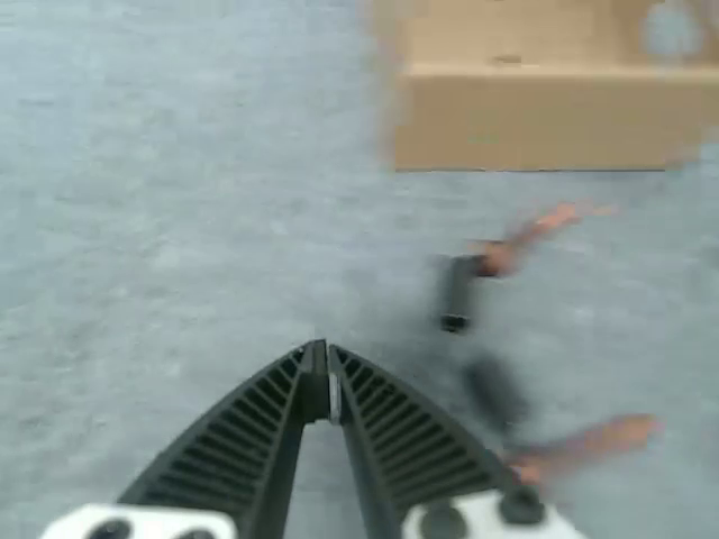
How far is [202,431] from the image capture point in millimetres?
98

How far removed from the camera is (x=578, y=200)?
0.245 metres

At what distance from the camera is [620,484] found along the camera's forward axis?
0.685 ft

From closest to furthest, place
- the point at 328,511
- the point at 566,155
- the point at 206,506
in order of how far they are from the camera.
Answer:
the point at 206,506 → the point at 328,511 → the point at 566,155

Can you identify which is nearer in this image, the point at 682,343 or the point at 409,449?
the point at 409,449

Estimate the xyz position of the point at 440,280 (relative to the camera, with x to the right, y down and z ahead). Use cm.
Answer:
(3.8, 0.6, 21.4)

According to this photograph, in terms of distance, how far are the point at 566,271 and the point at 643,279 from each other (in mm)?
41

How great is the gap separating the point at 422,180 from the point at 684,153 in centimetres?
14.2

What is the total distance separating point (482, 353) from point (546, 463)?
4.9cm

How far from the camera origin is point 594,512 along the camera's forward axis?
203 millimetres

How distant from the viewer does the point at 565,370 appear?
216 millimetres

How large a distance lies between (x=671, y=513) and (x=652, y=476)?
0.054 ft

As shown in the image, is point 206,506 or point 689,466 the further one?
point 689,466

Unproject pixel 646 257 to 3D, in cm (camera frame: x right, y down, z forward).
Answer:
(14.1, -0.4, 24.4)

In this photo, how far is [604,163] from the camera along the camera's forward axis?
0.255 m

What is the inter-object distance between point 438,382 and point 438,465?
0.115m

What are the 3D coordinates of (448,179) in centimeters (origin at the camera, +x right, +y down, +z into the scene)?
(4.5, -4.0, 23.3)

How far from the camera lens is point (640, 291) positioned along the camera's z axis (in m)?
0.237

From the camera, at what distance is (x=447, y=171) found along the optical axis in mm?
238

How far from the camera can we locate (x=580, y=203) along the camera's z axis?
0.244 meters

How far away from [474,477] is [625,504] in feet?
0.537

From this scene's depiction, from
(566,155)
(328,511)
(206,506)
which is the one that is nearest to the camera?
(206,506)

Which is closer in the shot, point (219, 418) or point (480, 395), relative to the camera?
point (219, 418)
